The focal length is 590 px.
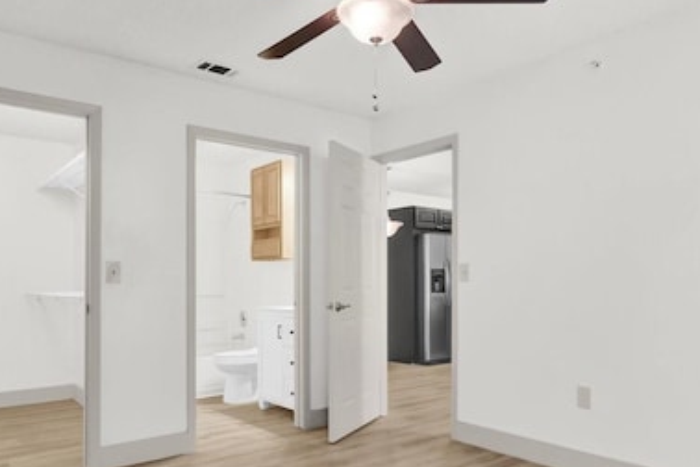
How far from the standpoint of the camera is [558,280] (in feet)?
11.0

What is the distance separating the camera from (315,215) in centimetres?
441

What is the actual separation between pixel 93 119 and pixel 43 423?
2.45 metres

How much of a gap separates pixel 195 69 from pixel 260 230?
6.98 feet

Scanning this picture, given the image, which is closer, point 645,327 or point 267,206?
point 645,327

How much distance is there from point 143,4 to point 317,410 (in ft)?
9.25

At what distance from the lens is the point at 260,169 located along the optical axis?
553cm

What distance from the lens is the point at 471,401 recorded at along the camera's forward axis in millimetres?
3782

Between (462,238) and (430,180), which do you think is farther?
(430,180)

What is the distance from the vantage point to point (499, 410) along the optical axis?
11.8ft

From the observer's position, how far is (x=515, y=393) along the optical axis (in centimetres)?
352

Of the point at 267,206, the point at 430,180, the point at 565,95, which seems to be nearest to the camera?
the point at 565,95

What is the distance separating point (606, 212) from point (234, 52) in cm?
228

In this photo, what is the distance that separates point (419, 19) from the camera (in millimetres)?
3037

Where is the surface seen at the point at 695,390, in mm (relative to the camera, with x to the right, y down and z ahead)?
(1665, 754, 2698)

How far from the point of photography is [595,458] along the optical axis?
304 centimetres

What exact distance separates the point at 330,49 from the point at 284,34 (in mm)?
301

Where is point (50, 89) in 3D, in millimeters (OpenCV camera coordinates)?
(-1641, -777, 3376)

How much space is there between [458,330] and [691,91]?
1943 mm

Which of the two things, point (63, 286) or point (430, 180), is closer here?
point (63, 286)

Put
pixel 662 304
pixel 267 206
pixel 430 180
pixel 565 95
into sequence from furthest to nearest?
pixel 430 180, pixel 267 206, pixel 565 95, pixel 662 304

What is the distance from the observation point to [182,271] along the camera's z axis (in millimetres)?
3748

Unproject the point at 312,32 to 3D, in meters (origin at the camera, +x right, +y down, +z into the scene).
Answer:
(-0.14, -0.78, 2.38)
